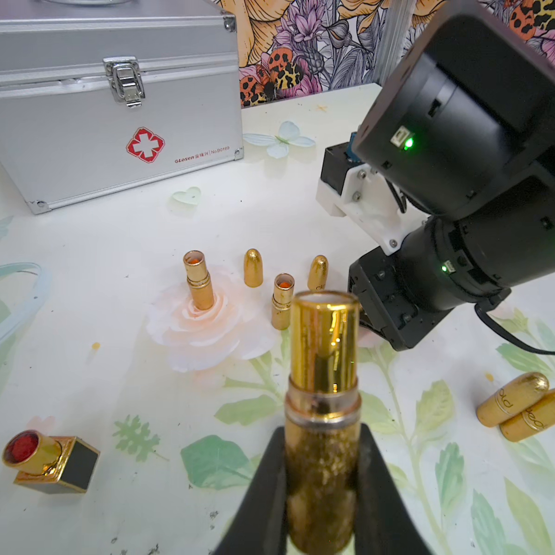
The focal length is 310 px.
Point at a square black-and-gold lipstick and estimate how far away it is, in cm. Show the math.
Pixel: (51, 461)
Endpoints: (3, 453), (94, 468)
Apparent size = √((94 − 3)² + (468 − 453)²) = 92 px
True size ≈ 5.7 cm
Distance from the camera = focal length × true size ÷ apparent size = 310 × 5.7 ÷ 92 = 19.2 cm
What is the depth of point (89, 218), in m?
0.350
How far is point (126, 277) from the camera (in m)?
0.310
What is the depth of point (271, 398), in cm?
25.6
